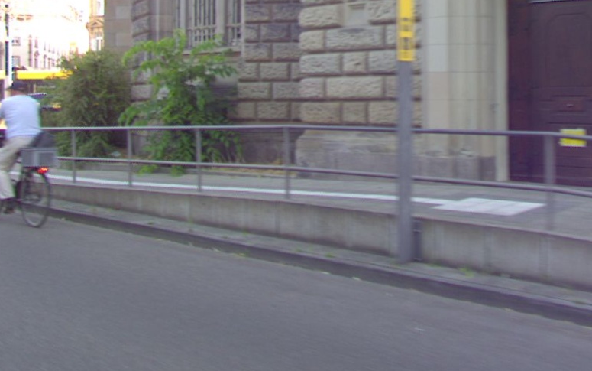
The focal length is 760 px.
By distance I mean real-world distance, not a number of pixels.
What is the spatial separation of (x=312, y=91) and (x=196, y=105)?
2.04 m

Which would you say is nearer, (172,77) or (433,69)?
(433,69)

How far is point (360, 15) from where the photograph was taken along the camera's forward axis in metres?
10.6

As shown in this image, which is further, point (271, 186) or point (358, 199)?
point (271, 186)

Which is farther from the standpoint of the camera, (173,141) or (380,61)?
(173,141)

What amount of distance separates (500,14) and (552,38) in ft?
2.41

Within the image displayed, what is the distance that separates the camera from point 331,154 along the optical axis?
10941 mm

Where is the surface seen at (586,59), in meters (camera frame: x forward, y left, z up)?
(9.11, -3.61, 1.51)

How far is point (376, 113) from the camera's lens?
10.4 metres

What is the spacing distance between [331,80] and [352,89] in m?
0.37

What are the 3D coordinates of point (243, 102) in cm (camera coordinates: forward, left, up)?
(1391, 94, 146)

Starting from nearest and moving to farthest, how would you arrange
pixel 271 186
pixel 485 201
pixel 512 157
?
1. pixel 485 201
2. pixel 512 157
3. pixel 271 186

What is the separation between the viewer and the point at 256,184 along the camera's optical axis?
11.0m

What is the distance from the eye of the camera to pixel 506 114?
9889 millimetres

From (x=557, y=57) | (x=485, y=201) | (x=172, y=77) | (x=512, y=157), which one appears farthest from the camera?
(x=172, y=77)

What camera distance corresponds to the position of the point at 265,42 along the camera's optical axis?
1367 cm

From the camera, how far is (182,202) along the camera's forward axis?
9064mm

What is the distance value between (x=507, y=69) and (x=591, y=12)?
1.31 metres

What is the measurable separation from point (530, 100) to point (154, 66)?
21.9 ft

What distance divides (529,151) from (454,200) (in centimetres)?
215

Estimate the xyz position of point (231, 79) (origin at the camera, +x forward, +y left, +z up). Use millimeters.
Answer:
(14273, 1185, 1939)

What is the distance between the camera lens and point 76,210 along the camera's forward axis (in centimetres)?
1027

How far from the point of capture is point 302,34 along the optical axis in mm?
11180
